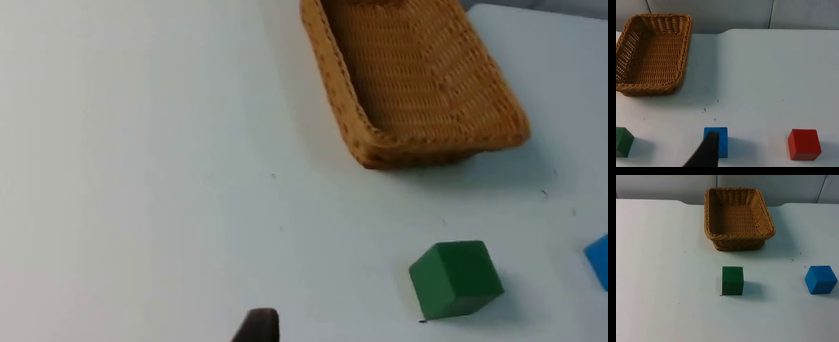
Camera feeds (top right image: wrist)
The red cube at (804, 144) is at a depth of 41.6 cm.
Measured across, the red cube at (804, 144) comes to 6.4 cm.
